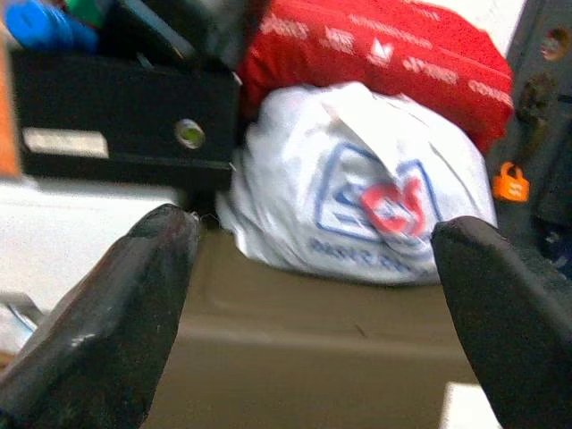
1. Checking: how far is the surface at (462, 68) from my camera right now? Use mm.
546 millimeters
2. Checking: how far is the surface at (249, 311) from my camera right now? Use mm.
318 millimeters
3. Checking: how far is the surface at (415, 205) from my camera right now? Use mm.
391 millimeters
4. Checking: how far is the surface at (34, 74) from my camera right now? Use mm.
336 millimeters
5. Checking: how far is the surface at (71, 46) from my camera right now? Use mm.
349 millimeters
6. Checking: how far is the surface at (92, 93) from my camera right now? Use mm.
351 millimeters
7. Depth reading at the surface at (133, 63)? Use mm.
350 millimeters
